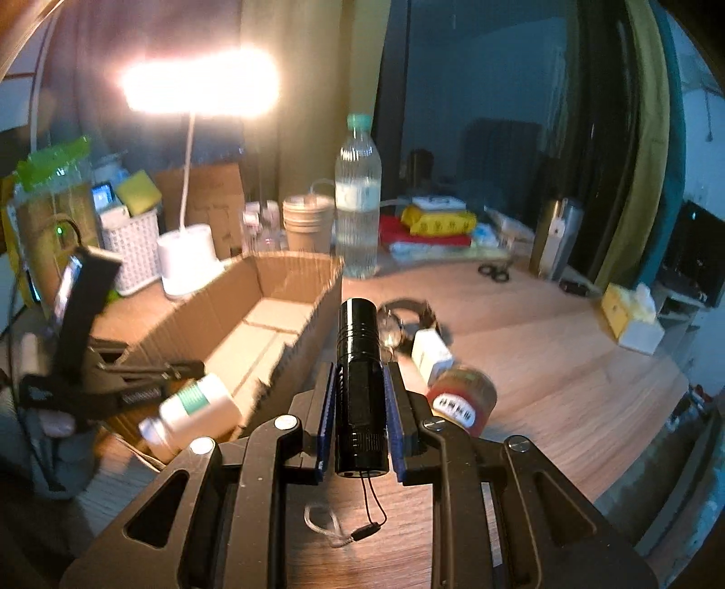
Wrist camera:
The actual distance between the spot at pixel (240, 128) and the spot at pixel (282, 190) is close to 15.5 cm.
From the camera's viewpoint, the closer of the spot at pixel (282, 190) and the spot at pixel (362, 197) is the spot at pixel (362, 197).
From where the picture was taken, the spot at pixel (272, 218) is about 36.8 cm away.
The depth of the spot at pixel (161, 136) exceeds that of the spot at pixel (145, 232) by 5.1 cm.
